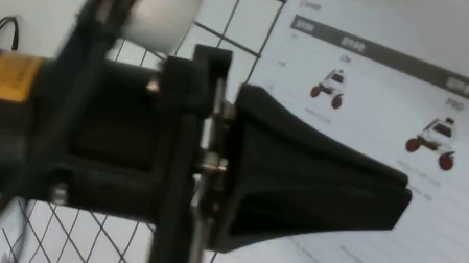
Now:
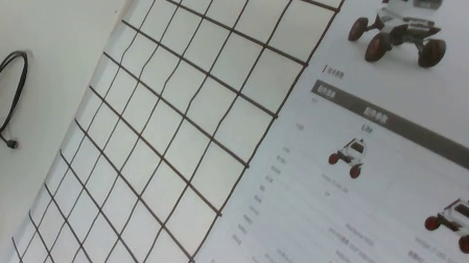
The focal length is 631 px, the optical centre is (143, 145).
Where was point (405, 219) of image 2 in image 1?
[387, 143]
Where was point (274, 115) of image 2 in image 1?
[257, 55]
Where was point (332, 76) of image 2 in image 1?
[310, 10]
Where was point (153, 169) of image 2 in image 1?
hidden
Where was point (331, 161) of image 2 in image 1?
[313, 94]
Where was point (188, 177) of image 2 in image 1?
hidden
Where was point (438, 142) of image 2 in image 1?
[413, 65]
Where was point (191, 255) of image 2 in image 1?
hidden
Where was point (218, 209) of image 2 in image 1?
hidden
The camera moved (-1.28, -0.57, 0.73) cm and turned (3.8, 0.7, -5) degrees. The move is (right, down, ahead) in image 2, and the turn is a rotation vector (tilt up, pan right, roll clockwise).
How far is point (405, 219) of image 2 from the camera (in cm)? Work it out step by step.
Match in image 1: (387, 143)
Lens distortion: small
With the camera's turn undone = (387, 143) rotated by (-3.8, -0.7, 5) degrees = (376, 206)
Shift in x = 376 - 405 = -29 px
Pixels from centre = 376 - 143 = 233 px
Depth = (focal length * move right - pixels from centre * move ahead) / shift = (631 * (-1.28) - 233 * 0.73) / (-29) = (-807.68 - 170.09) / (-29) = -977.77 / (-29) = 33.7 cm
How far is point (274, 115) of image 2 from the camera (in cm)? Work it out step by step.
Match in image 1: (257, 55)
Lens distortion: small
With the camera's turn undone = (257, 55) rotated by (-3.8, -0.7, 5) degrees = (254, 107)
Shift in x = 254 - 274 = -20 px
Pixels from centre = 254 - 143 = 111 px
Depth = (focal length * move right - pixels from centre * move ahead) / shift = (631 * (-1.28) - 111 * 0.73) / (-20) = (-807.68 - 81.03) / (-20) = -888.71 / (-20) = 44.4 cm
